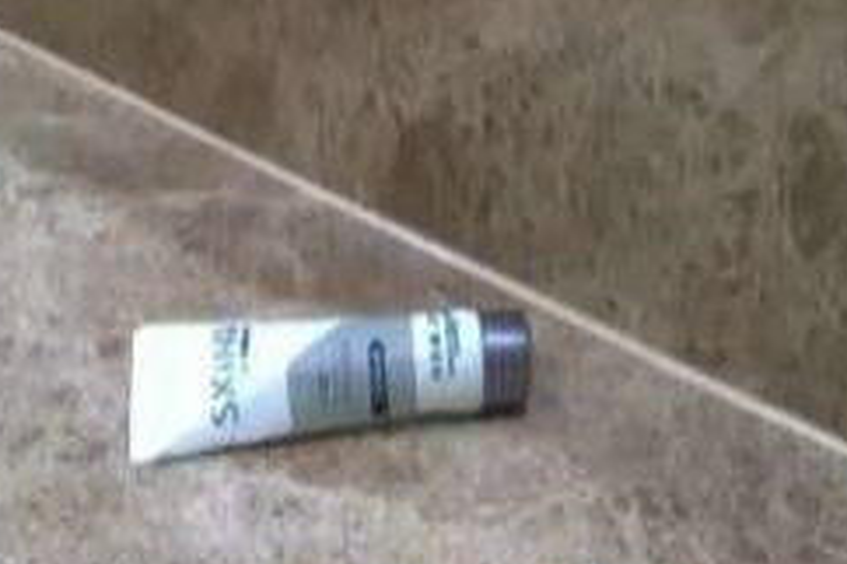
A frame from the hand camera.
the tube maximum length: 4.5 in
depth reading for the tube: 12.8 in
